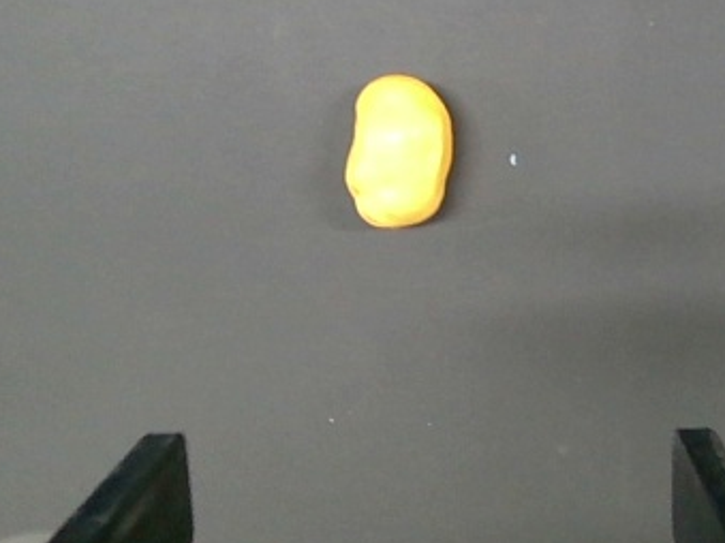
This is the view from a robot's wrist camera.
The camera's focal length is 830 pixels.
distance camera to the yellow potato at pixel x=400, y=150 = 49.5 centimetres
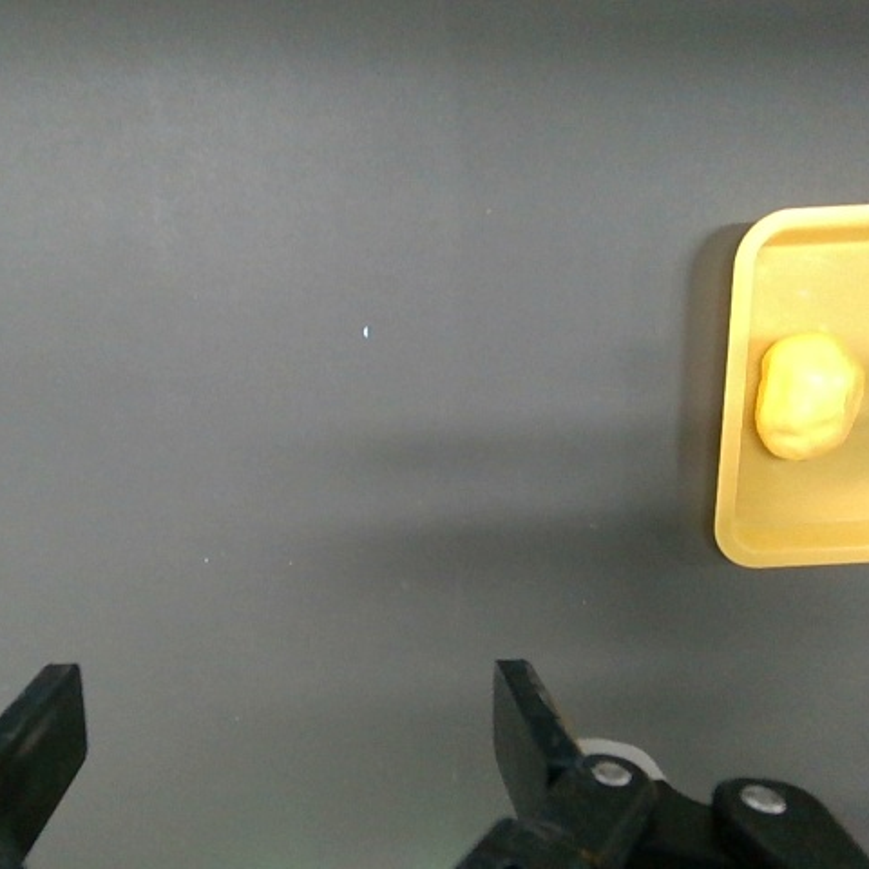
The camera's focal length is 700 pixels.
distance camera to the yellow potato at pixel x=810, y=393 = 48.6 centimetres
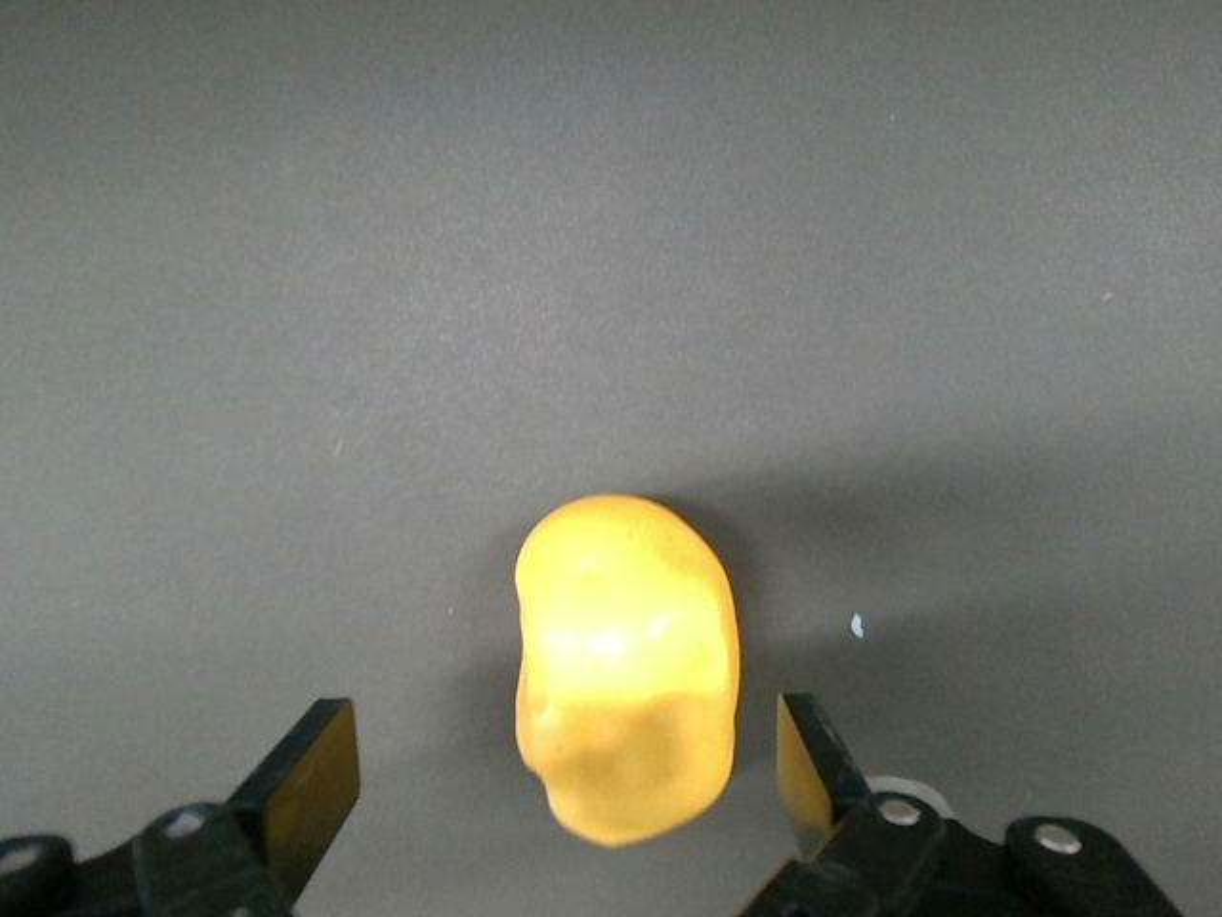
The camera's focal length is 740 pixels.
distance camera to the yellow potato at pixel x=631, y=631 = 18.8 centimetres
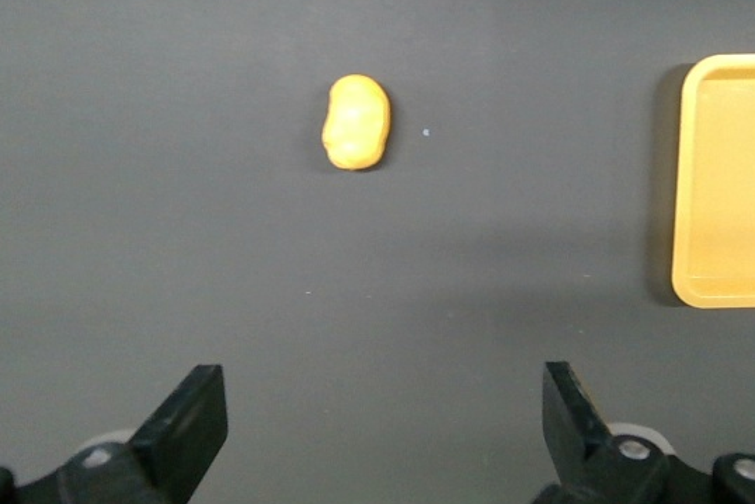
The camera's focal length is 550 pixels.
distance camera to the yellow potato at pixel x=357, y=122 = 53.0 centimetres
